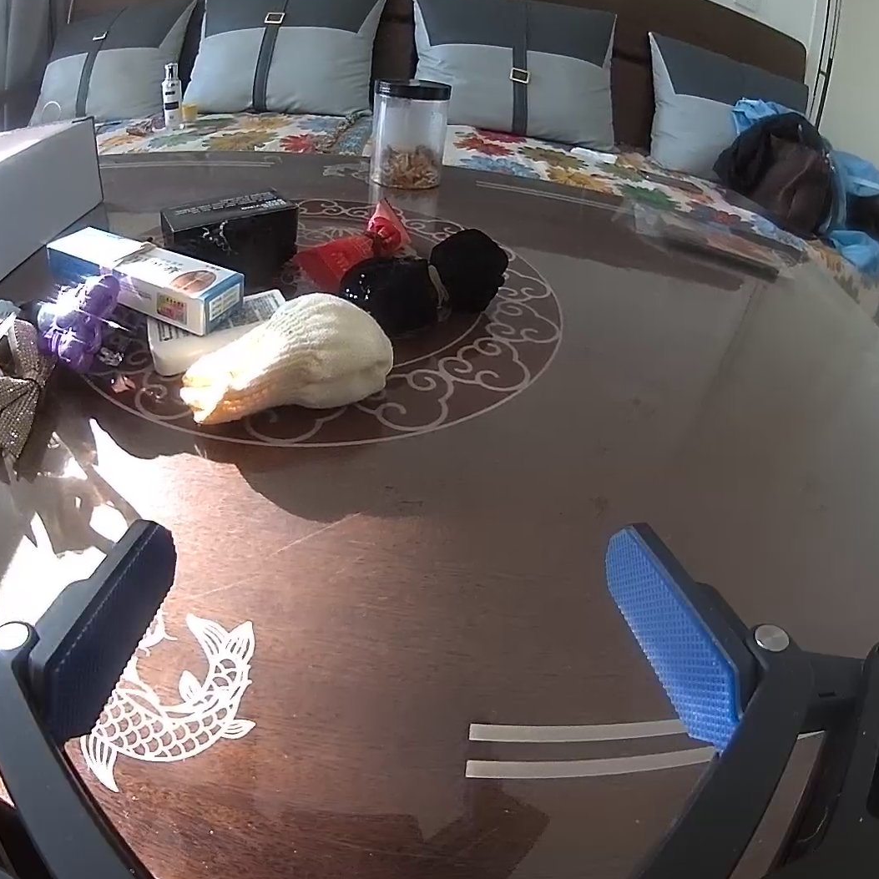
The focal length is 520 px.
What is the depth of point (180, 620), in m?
0.16
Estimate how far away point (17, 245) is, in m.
0.36
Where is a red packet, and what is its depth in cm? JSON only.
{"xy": [386, 234], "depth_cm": 38.0}
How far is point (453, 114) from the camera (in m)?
1.20
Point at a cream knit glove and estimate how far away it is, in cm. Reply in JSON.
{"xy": [320, 351], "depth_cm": 23.0}
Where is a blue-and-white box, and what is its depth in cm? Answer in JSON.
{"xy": [186, 291], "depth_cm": 25.8}
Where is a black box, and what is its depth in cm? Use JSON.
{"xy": [246, 234], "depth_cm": 33.4}
